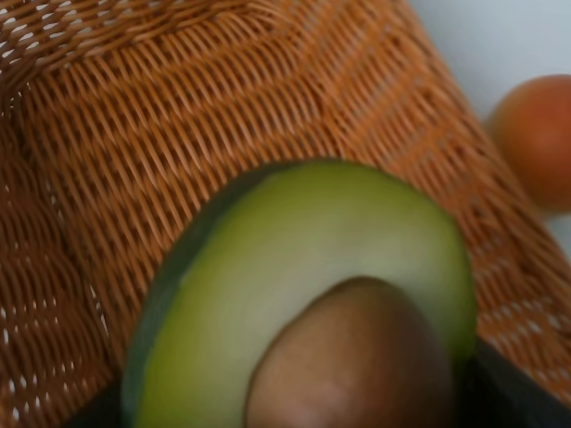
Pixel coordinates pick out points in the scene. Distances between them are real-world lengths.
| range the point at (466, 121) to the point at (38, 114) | 0.172 metres |
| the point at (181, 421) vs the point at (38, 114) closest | The point at (181, 421) |
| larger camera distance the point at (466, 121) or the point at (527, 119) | The point at (527, 119) |
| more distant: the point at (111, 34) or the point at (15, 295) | The point at (111, 34) |
